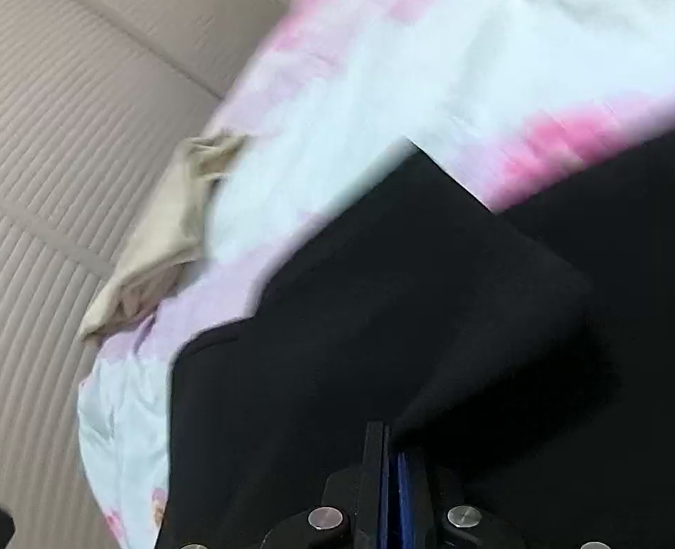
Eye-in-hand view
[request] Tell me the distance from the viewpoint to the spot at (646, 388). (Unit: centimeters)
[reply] approximately 9.6 cm
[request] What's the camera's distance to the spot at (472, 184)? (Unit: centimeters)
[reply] approximately 20.5 cm
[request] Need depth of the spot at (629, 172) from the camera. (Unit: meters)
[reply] approximately 0.132 m
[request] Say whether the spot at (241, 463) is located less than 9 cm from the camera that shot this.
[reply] nope
